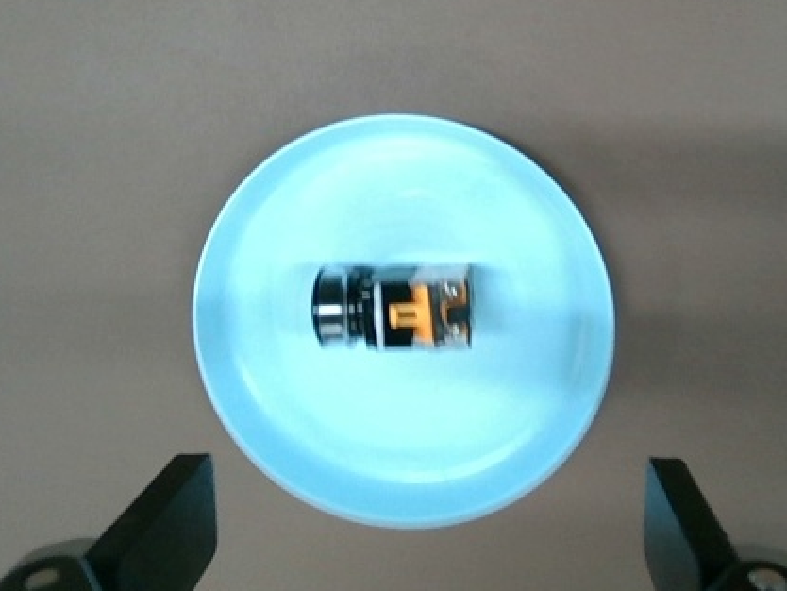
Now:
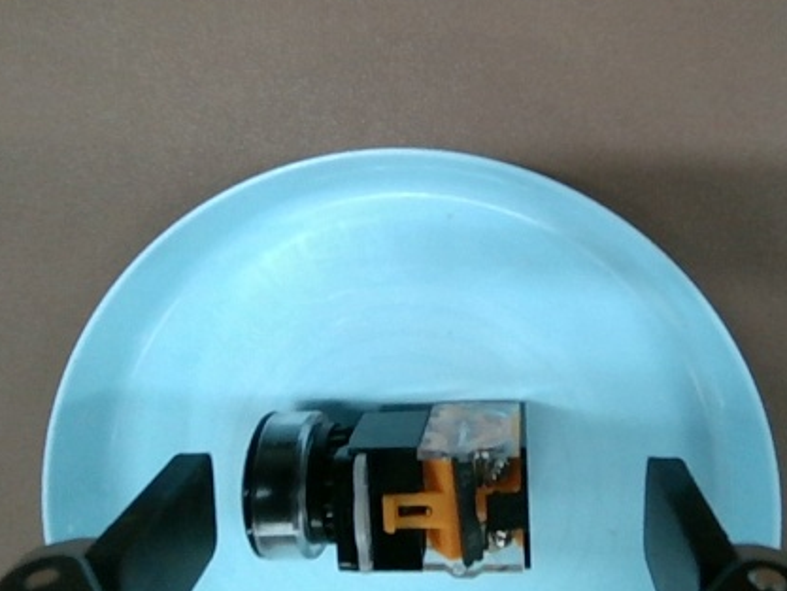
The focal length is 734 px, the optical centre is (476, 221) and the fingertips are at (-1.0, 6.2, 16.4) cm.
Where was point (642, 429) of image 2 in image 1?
[540, 279]
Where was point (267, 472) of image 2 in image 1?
[324, 297]
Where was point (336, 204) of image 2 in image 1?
[361, 148]
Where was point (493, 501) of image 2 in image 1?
[451, 311]
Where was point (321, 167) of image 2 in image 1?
[351, 125]
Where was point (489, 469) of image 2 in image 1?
[449, 293]
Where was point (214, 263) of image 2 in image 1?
[287, 183]
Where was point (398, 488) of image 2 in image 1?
[398, 302]
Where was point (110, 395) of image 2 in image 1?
[228, 260]
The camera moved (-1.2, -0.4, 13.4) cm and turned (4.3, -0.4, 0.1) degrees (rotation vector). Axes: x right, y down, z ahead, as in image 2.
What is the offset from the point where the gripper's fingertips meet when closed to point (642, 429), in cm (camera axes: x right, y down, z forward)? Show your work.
Same point in image 1: (540, 279)
Lens distortion: small
With the camera's turn undone = (540, 279) rotated by (-4.3, 0.4, -0.1) degrees = (546, 335)
Disparity in x = 546 - 642 = -96 px
Pixels from centre = 546 - 476 = 70 px
Depth = (focal length · move right - pixels from centre · move ahead) / disparity = (734 · (-1.2) - 70 · 13.4) / (-96) = (-880.8 - 938) / (-96) = -1818.8 / (-96) = 18.9 cm
Right of the camera = (x - centre x) · depth / focal length = (642 - 476) · 18.9 / 734 = 4.3 cm
Down from the camera = (y - centre y) · depth / focal length = (429 - 221) · 18.9 / 734 = 5.4 cm
Offset = (right, down, depth) - fingertips = (4.3, 5.4, 18.9) - (-1.0, 6.2, 16.4) = (5.3, -0.8, 2.5) cm
Would the fingertips close on that exact spot? no
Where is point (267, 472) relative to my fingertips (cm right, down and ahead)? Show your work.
Same point in image 1: (324, 297)
Lens distortion: small
With the camera's turn undone = (324, 297) rotated by (-4.3, 0.4, -0.1) degrees = (328, 353)
Disparity in y = 353 - 472 = -119 px
Pixels from centre = 353 - 221 = 132 px
Depth = (focal length · move down - pixels from centre · move ahead) / disparity = (734 · (-0.4) - 132 · 13.4) / (-119) = (-293.6 - 1768.8) / (-119) = -2062.4 / (-119) = 17.3 cm
Right of the camera = (x - centre x) · depth / focal length = (267 - 476) · 17.3 / 734 = -4.9 cm
Down from the camera = (y - centre y) · depth / focal length = (472 - 221) · 17.3 / 734 = 5.9 cm
Offset = (right, down, depth) - fingertips = (-4.9, 5.9, 17.3) - (-1.0, 6.2, 16.4) = (-3.9, -0.3, 0.9) cm
Would the fingertips close on that exact spot? maybe
